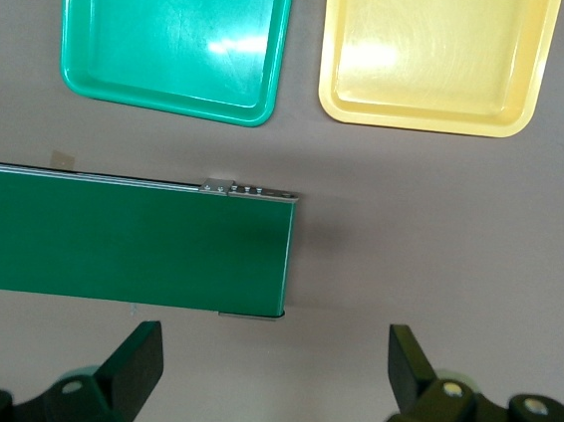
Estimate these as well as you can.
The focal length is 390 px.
> Can you tell me which way the gripper should slide sideways to line up with the yellow tray at (441, 43)?
right
> In relation to the yellow tray at (441, 43), is the green tray at (177, 37) right or left in the image?
left
